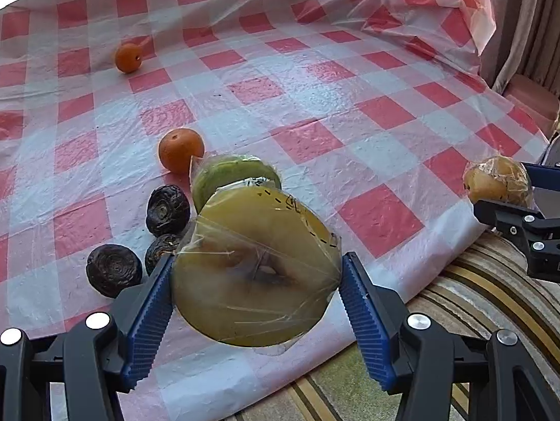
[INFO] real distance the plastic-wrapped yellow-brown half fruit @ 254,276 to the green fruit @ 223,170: 0.107 m.
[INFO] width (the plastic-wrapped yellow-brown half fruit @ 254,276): 0.056 m.
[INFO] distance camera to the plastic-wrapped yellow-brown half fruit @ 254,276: 0.107 m.
